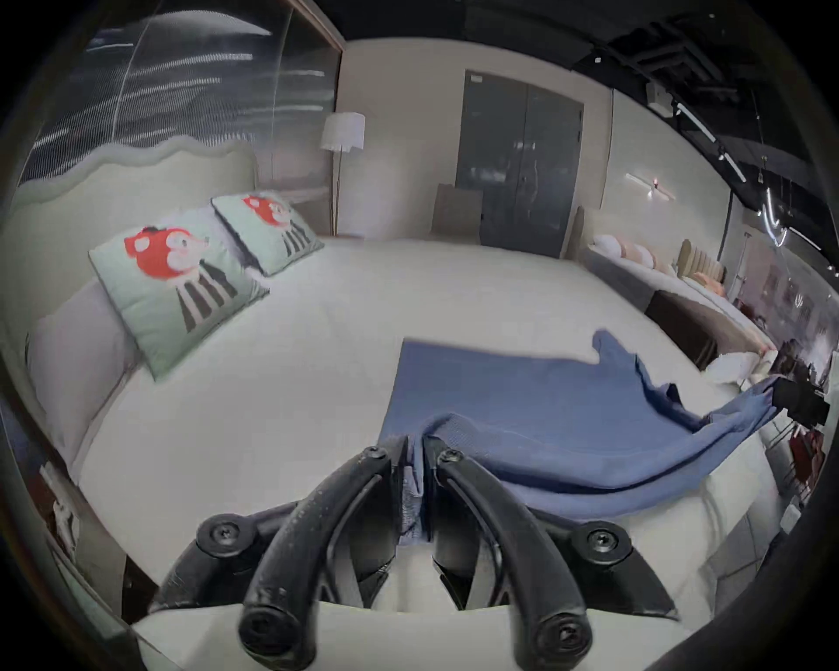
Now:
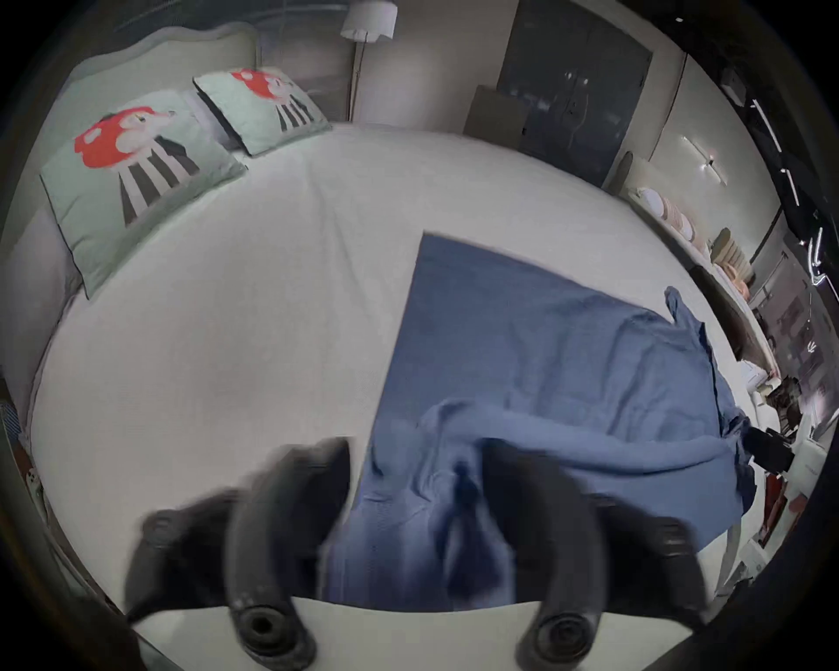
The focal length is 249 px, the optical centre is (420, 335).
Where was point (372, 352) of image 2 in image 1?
[380, 411]
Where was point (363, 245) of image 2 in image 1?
[367, 354]
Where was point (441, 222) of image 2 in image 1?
[416, 328]
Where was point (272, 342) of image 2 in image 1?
[327, 410]
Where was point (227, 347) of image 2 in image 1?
[300, 414]
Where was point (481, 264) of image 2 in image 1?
[437, 357]
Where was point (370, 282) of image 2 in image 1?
[374, 376]
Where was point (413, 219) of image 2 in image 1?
[395, 327]
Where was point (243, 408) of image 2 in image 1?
[317, 442]
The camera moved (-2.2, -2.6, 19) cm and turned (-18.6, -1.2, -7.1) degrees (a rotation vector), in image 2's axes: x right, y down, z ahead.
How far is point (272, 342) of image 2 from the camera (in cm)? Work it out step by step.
Match in image 1: (327, 410)
Lens distortion: too large to triangulate
Depth by eye ≈ 16.9 cm
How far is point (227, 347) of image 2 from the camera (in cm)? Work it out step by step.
Match in image 1: (300, 414)
Lens distortion: too large to triangulate
Depth by eye ≈ 15.9 cm
